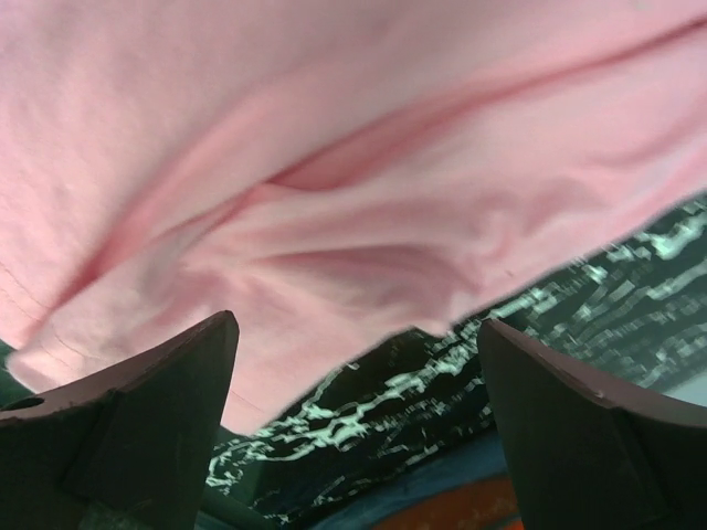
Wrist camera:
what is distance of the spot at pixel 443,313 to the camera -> Somewhere near 21.7 cm.
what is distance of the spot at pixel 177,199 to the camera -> Somewhere near 15.4 cm.
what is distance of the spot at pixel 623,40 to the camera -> Somewhere near 16.5 cm.
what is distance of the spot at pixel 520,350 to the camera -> Somewhere near 10.8 cm.
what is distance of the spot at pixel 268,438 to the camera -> Somewhere near 26.8 cm.
